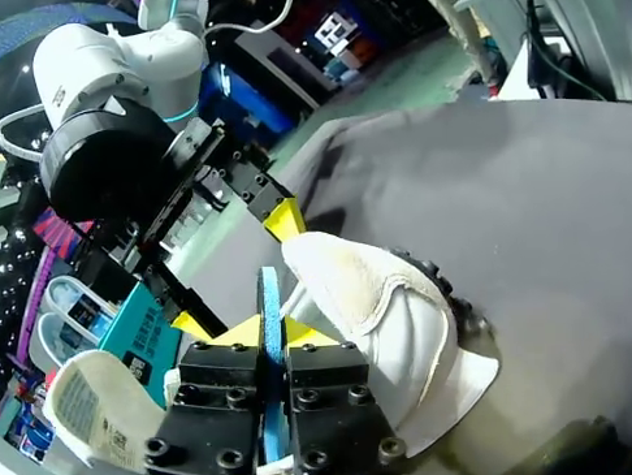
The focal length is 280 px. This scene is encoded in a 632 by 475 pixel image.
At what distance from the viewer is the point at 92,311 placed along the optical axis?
15.228 ft

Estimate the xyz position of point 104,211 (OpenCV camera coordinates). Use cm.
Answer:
(-13.0, -1.4, 13.4)

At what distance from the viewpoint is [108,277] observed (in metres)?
5.438

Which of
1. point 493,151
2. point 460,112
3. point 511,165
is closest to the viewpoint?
point 511,165

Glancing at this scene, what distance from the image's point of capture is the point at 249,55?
507.4 centimetres

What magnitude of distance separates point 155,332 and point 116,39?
516 millimetres

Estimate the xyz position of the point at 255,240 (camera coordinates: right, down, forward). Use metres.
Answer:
(-0.127, 0.006, 0.569)

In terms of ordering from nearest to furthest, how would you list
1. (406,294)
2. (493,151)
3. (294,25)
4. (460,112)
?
(406,294)
(493,151)
(460,112)
(294,25)

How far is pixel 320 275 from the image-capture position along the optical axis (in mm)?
95

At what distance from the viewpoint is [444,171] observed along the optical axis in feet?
0.819

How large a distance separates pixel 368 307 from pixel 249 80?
641.9 centimetres

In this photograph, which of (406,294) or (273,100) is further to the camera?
(273,100)

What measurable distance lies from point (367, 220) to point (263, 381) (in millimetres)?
245

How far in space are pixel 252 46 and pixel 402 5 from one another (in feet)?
11.238

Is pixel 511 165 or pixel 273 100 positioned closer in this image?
pixel 511 165

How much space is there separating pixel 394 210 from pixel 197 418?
0.259 m

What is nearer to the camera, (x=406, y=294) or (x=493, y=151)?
(x=406, y=294)

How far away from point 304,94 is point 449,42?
345.6cm

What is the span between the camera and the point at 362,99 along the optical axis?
3.731 metres

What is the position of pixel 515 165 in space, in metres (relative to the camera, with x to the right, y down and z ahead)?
(0.166, -0.054, 0.177)

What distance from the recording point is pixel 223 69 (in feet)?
16.949

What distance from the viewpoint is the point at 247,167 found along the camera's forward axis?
15.3 cm

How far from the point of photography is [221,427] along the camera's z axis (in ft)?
0.179
